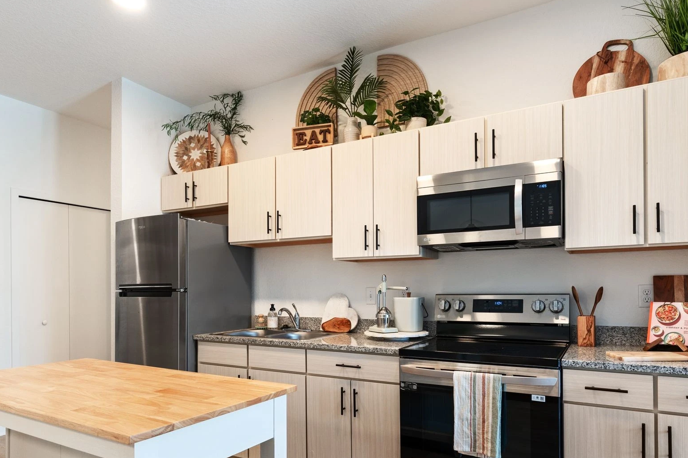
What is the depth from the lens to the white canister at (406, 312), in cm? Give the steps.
Opposite edges: (408, 296), (408, 332)
Real size parallel to the image plane ≈ 21.6 cm
Size in pixels = 332 - 296 = 36 px
Focal length ≈ 460 px
Distance from the camera = focal length * real size / size in pixels = 460 * 21.6 / 36 = 276.0 cm
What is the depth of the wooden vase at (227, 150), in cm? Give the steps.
Opposite edges: (228, 134), (228, 164)
Real size parallel to the image plane ≈ 23.9 cm
Size in pixels = 164 - 134 = 30 px
Distance from the camera = focal length * real size / size in pixels = 460 * 23.9 / 30 = 366.5 cm
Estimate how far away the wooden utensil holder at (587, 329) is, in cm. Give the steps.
Opposite edges: (586, 315), (585, 346)
Real size parallel to the image plane ≈ 16.4 cm
Size in pixels = sqrt((586 - 585)^2 + (346 - 315)^2) = 31 px
Distance from the camera = focal length * real size / size in pixels = 460 * 16.4 / 31 = 243.4 cm
